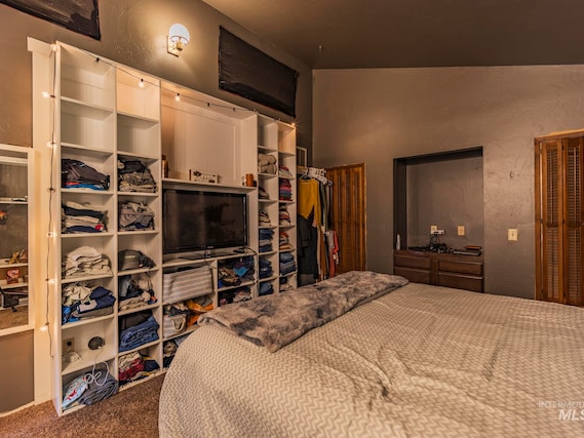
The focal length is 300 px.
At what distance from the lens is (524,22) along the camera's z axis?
2.18m

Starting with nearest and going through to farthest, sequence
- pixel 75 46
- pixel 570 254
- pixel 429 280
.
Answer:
1. pixel 75 46
2. pixel 570 254
3. pixel 429 280

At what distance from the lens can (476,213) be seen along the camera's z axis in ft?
11.0

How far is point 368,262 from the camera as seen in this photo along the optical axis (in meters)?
3.75

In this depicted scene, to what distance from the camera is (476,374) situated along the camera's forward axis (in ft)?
3.36

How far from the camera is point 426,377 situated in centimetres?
101

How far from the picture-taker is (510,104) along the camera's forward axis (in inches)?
111

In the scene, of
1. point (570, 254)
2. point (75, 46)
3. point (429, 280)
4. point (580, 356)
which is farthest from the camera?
point (429, 280)

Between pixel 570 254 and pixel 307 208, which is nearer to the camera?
pixel 570 254

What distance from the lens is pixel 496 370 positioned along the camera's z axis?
1.06m

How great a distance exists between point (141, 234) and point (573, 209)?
3533 millimetres

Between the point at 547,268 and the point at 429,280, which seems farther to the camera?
the point at 429,280

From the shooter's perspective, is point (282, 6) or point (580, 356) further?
point (282, 6)

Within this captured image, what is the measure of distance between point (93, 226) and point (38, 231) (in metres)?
0.34

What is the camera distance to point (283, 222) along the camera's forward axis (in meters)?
3.46

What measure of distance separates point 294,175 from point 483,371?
9.09 ft

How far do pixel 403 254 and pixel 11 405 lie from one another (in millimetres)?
3583

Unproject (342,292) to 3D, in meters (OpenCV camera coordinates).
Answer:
(0.31, 0.45, 1.83)

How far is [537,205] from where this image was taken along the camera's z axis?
2.67 m

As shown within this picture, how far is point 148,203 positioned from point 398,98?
2.96 metres

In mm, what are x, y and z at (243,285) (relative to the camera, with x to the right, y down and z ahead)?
(-483, 663, 2933)

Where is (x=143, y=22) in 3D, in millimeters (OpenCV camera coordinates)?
(-1242, -1641, 2438)

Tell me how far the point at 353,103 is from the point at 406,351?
3399 mm
